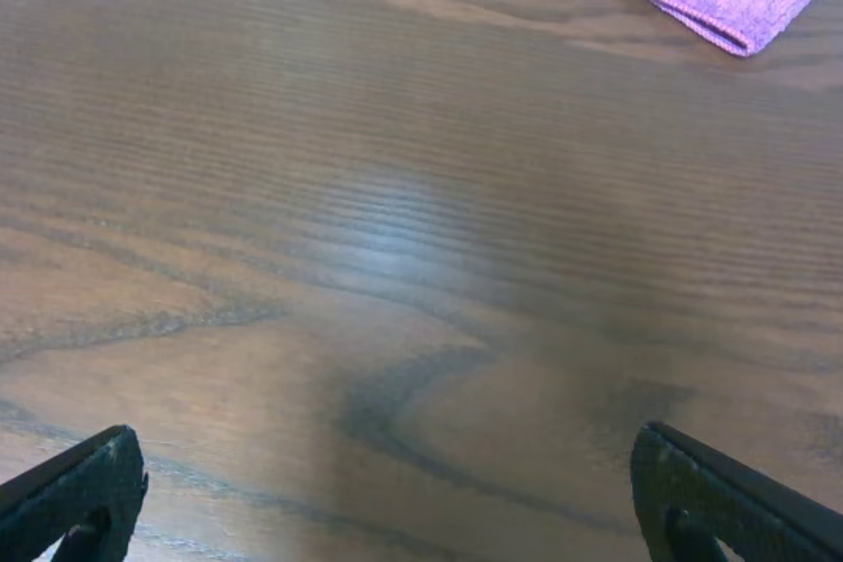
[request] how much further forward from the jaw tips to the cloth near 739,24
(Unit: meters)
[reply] ~0.23m.
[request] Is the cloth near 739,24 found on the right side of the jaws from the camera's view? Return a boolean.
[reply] True
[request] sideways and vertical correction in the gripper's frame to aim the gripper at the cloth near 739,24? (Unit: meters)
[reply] Right 0.19m, then up 0.08m.
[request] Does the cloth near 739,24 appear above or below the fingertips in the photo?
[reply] Above.
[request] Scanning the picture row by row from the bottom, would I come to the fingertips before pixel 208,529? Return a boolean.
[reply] False.
